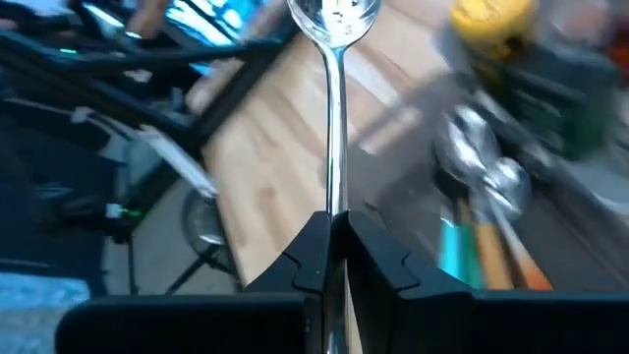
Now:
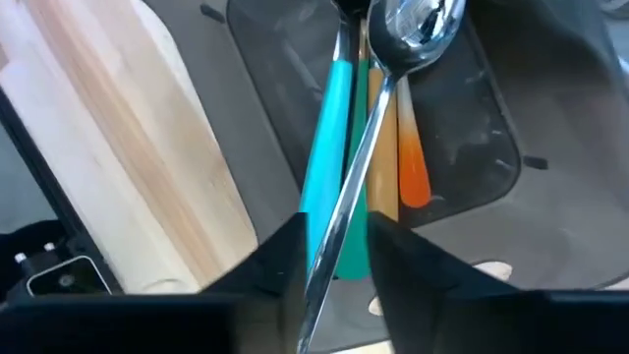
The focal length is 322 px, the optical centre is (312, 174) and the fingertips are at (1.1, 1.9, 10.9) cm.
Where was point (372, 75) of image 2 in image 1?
[482, 229]
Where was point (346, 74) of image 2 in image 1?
[455, 233]
